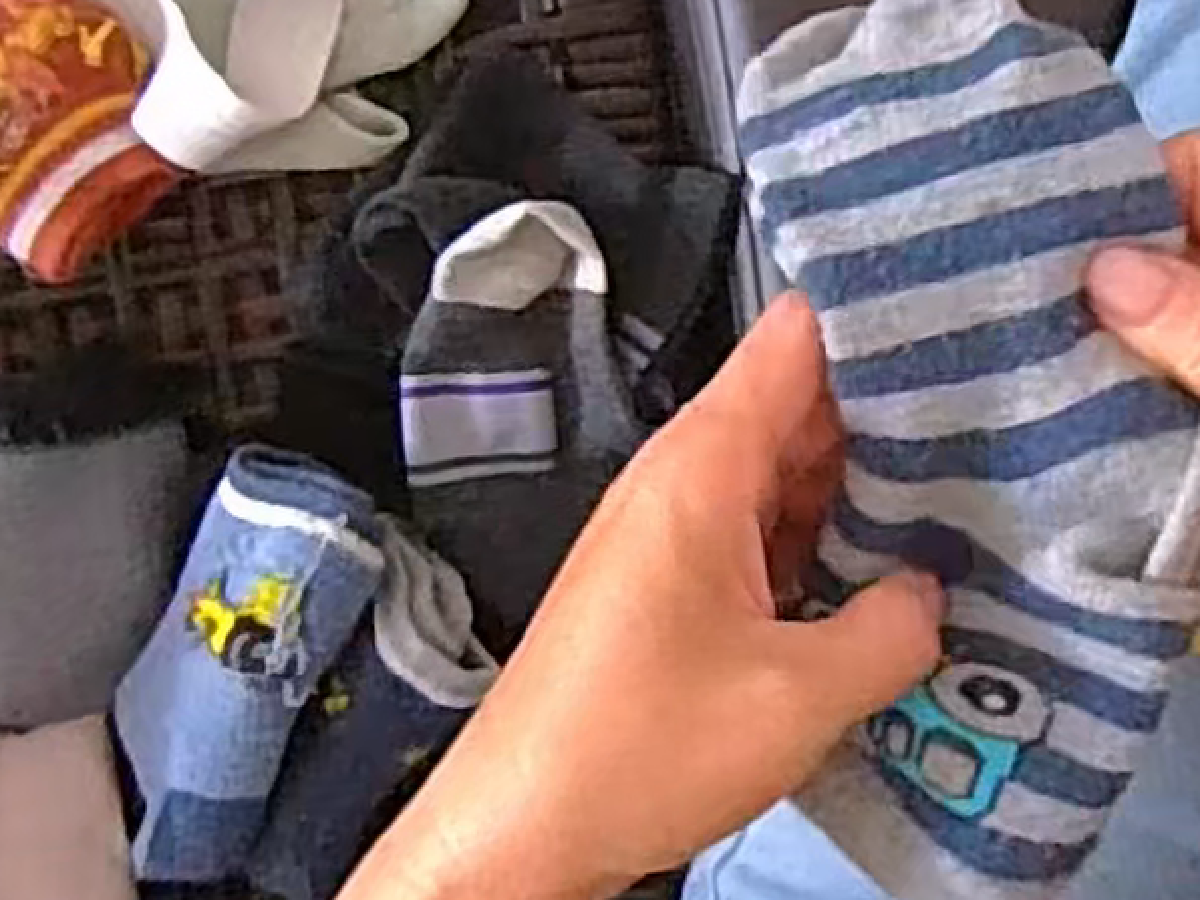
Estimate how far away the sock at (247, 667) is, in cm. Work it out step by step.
Edges: (330, 473), (141, 883)
True size ≈ 13.1 cm
Apparent size = √((330 − 141)² + (883 − 473)²) = 451 px
Focal length ≈ 1490 px
Depth = focal length × true size / apparent size = 1490 × 13.1 / 451 = 43.3 cm
